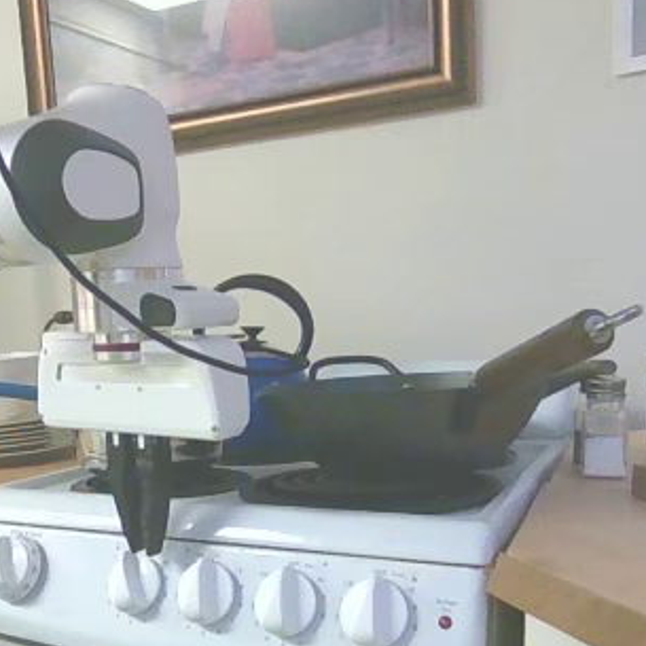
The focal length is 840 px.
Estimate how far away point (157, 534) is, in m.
0.674
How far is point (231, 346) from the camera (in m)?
0.606
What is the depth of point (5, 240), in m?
0.544
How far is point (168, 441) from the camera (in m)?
0.654
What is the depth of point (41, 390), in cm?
70.5
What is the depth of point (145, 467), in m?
0.651
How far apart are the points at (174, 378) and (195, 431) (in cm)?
4.3
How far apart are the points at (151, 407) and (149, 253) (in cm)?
11.3
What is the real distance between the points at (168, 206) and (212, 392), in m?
0.146
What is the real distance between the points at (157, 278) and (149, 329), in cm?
4.2
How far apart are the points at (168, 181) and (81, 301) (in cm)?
10.9
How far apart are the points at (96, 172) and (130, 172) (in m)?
0.030
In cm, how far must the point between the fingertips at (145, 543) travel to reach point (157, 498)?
4.2
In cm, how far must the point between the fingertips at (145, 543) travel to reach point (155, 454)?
7.9
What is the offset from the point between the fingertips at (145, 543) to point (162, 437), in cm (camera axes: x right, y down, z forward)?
1.6, -8.6, -3.0
